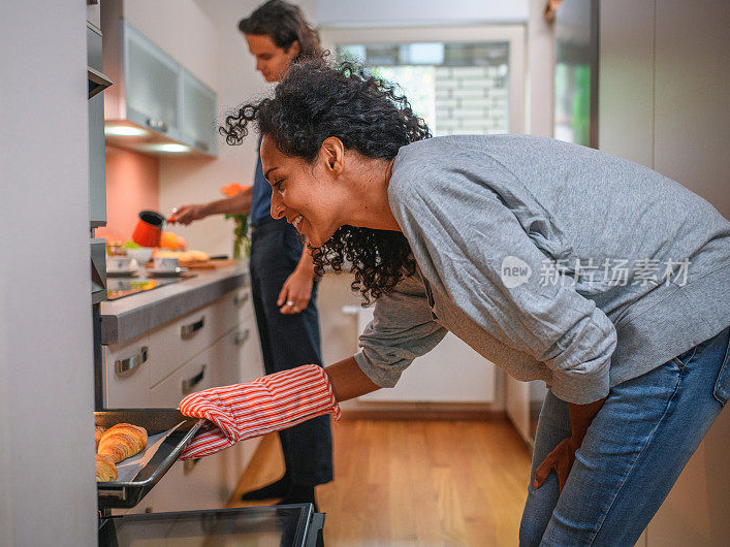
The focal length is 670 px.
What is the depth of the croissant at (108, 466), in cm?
82.7
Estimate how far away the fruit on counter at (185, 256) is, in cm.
279.9
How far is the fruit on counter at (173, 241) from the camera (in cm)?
294.7
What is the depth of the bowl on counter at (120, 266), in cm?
220.1
